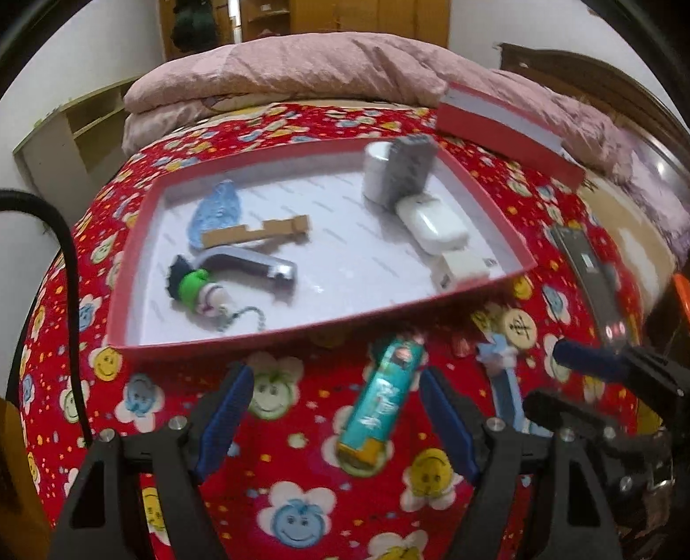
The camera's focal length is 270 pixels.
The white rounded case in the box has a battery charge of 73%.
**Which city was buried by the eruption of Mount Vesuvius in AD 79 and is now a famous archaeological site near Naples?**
Pompeii was buried by the eruption of Mount Vesuvius in AD 79.

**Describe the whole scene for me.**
A shallow white box with a reddish-pink rim sits on a bed and holds several small items, including a white rounded case and a little figure with a green part. More small objects, such as a teal packet, lie on the patterned sheet around it. Dark gripper parts show along the bottom, and a pink quilt is bunched up at the back.

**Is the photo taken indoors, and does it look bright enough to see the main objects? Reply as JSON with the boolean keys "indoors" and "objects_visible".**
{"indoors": true, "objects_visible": true}

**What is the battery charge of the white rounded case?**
The white rounded case has a battery charge of 73%.

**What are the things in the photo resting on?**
They are resting on a bed covered with a red sheet patterned with smiling flowers.

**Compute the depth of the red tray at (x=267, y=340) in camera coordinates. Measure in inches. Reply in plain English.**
The camera is 5.1 inches from the red tray at (x=267, y=340).

